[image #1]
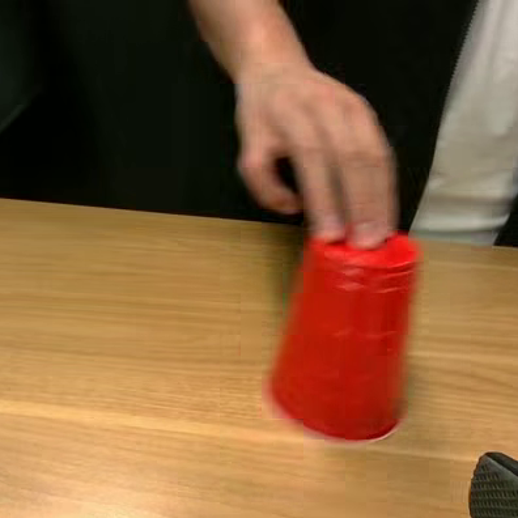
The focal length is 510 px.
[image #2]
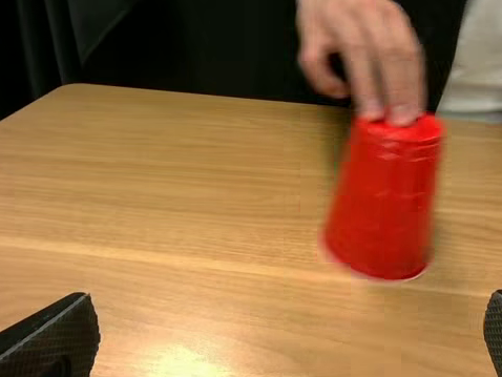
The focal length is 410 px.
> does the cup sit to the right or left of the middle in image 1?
right
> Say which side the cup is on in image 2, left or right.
right
